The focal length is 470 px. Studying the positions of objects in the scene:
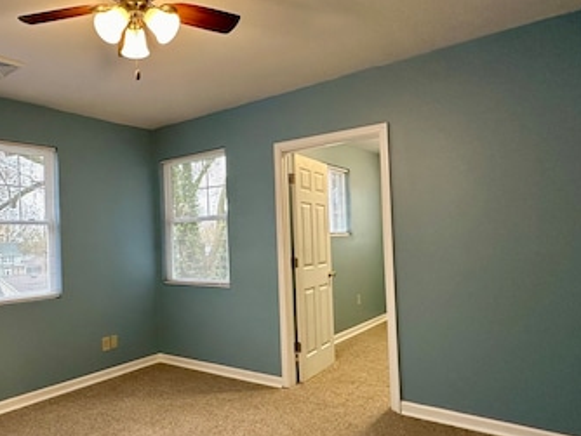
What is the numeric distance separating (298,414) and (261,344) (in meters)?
0.80

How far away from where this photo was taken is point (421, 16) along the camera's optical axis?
112 inches

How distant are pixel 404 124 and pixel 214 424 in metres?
2.46

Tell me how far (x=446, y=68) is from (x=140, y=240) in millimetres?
2960

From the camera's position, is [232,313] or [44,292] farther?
[232,313]

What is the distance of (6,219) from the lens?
3.29 m

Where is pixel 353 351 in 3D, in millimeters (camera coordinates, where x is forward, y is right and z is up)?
(5187, 599, -1430)

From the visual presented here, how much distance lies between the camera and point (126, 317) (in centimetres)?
427

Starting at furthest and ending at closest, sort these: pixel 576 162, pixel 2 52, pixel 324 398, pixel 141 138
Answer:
pixel 141 138
pixel 324 398
pixel 576 162
pixel 2 52

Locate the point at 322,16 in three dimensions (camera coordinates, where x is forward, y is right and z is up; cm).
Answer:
(269, 14, 109)

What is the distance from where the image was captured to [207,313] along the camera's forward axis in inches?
171

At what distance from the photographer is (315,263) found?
4.43 meters

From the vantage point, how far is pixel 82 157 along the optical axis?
394cm

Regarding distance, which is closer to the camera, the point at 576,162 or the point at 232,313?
the point at 576,162

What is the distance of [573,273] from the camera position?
3083mm

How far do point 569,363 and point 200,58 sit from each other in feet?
9.35

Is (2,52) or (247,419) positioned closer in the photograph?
(2,52)

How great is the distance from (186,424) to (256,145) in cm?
234

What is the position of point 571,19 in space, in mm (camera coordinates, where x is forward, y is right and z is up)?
(3085, 1491, 1096)

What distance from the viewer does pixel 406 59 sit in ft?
11.6

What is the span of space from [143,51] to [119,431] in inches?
94.7

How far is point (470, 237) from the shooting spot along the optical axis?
11.0ft

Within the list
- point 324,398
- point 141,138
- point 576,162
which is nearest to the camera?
point 576,162
